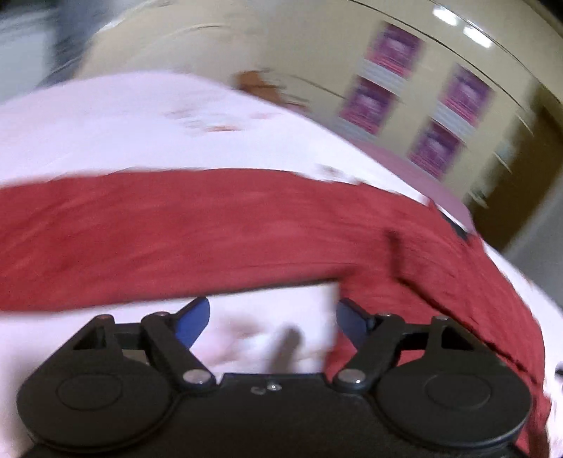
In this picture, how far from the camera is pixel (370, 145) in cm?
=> 168.6cm or so.
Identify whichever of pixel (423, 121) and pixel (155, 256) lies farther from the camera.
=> Pixel (423, 121).
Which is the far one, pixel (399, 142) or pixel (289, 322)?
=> Pixel (399, 142) is the more distant one.
